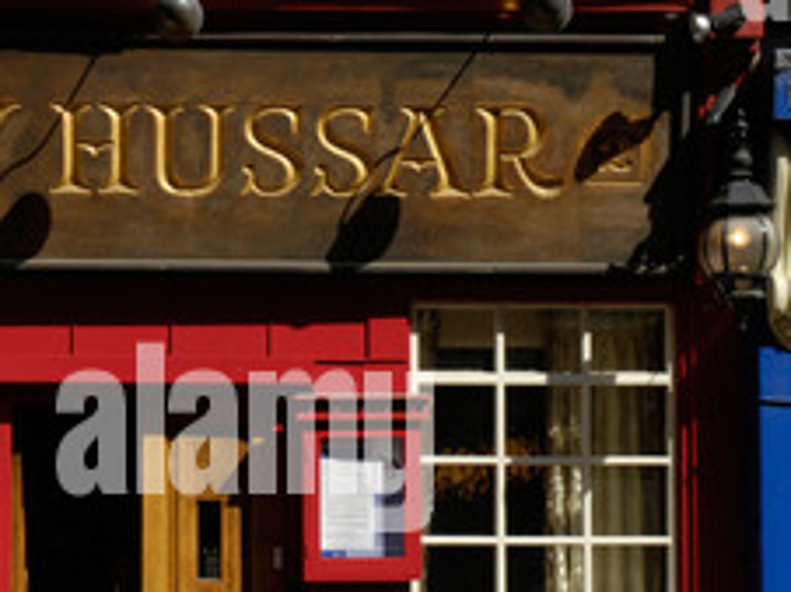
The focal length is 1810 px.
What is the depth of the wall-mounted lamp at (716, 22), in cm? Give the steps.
Edge pixels: (688, 32), (744, 11)
Physical size ≈ 28.2 cm
Size in the image = √((744 − 688)² + (32 − 11)²) = 60 px
Depth = focal length × physical size / size in the image = 1810 × 28.2 / 60 = 850.7 cm
